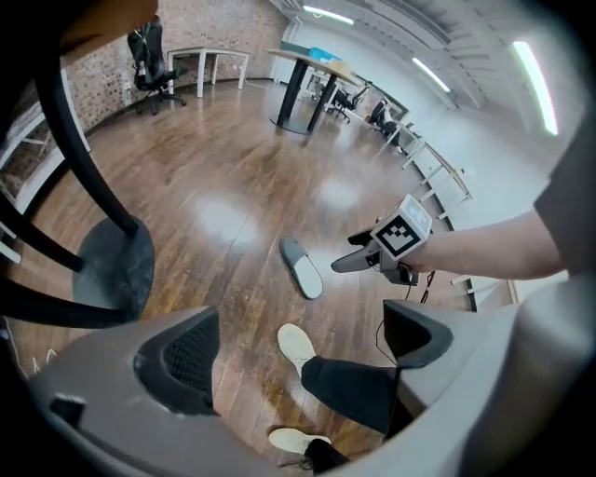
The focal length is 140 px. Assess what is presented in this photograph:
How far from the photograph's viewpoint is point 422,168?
12.189ft

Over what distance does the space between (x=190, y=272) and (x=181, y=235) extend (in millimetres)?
190

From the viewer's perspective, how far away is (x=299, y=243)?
0.76 m

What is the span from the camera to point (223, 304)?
496mm

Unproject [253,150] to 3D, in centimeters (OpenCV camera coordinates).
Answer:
(-37.7, -70.6, 101.0)

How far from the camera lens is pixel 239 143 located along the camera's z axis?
1.00m

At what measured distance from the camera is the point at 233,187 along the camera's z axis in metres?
0.77

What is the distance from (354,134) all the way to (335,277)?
10.259 feet

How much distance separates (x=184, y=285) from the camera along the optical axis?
18.28 inches

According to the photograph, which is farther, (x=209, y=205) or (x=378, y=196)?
(x=378, y=196)

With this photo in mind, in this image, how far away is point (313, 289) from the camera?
0.64m

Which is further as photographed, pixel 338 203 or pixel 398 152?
pixel 398 152

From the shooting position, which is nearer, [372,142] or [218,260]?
[218,260]

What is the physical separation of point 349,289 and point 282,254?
42.2 centimetres

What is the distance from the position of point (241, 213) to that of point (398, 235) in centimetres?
70.8

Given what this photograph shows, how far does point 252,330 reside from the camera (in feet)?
1.60

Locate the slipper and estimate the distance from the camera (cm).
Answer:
[302, 267], 65.8 cm

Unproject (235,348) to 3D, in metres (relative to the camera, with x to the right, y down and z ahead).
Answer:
(-0.251, 0.433, 0.430)
